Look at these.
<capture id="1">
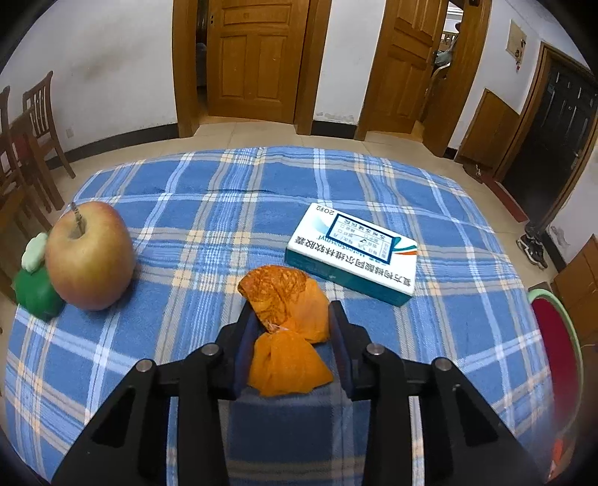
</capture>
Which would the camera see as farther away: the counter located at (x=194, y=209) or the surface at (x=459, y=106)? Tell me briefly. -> That's the surface at (x=459, y=106).
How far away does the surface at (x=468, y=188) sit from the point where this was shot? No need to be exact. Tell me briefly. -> I'd estimate 1488mm.
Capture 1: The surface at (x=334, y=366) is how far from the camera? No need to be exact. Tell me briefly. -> Around 115mm.
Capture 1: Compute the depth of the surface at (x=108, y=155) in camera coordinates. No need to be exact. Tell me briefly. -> I'd estimate 1273mm.
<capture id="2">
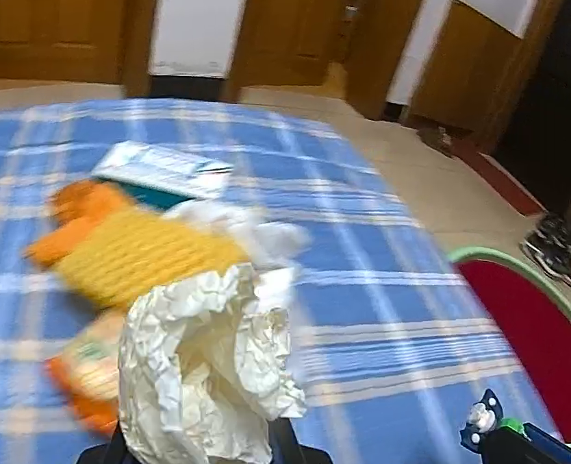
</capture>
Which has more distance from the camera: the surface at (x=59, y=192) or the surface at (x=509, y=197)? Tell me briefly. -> Probably the surface at (x=509, y=197).
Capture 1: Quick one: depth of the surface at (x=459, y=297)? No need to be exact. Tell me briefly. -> I'd estimate 154mm.
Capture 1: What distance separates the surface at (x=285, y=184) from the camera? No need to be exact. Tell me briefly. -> Roughly 212mm.
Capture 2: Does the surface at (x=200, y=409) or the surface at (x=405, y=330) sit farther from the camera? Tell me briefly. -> The surface at (x=405, y=330), I'd say.
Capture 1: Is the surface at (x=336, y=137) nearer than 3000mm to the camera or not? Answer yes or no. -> yes
